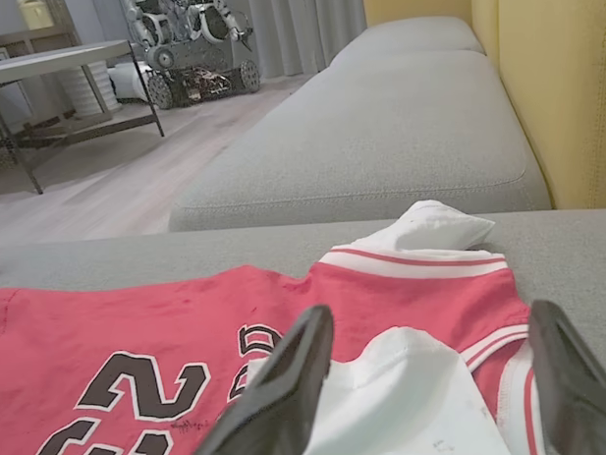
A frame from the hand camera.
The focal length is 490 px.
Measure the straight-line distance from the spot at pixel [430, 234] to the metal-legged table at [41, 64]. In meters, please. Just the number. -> 2.14
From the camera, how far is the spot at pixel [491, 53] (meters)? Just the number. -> 1.62
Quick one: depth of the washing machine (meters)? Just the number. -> Not found
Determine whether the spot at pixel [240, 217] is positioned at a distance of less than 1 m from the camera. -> Yes
